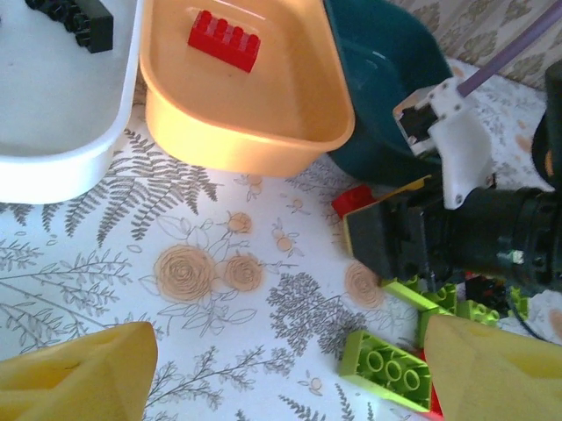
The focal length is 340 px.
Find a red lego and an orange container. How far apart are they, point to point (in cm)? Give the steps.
Red lego: pixel (225, 41), depth ~ 32.4 cm
Orange container: pixel (264, 122), depth ~ 32.0 cm
Offset in the image plane ~ 8.7 cm
Depth offset = 32.4 - 32.0 = 0.4 cm
Total distance = sqrt(offset in the image plane**2 + depth offset**2) = sqrt(8.7**2 + 0.4**2) = 8.7 cm
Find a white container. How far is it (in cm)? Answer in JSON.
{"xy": [65, 96], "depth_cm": 24.8}
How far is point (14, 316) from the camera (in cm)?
18.1
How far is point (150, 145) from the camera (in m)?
0.263
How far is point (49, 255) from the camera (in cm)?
20.0
